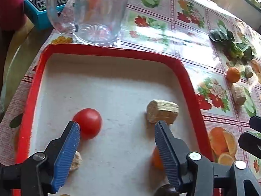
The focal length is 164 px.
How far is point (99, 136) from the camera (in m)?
0.18
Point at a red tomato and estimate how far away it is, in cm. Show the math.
Position in the image: (89, 122)
Opposite edges: (82, 109), (96, 136)
Apparent size = √((96 − 82)² + (136 − 109)²) = 30 px
Physical size ≈ 3.1 cm
Depth = focal length × physical size ÷ apparent size = 164 × 3.1 ÷ 30 = 16.9 cm
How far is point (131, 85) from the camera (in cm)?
22.6
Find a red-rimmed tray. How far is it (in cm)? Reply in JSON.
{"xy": [114, 52], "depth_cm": 22.9}
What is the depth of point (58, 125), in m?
0.17
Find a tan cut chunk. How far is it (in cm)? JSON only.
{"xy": [162, 111], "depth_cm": 18.4}
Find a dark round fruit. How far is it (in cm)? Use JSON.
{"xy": [167, 195], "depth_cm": 12.8}
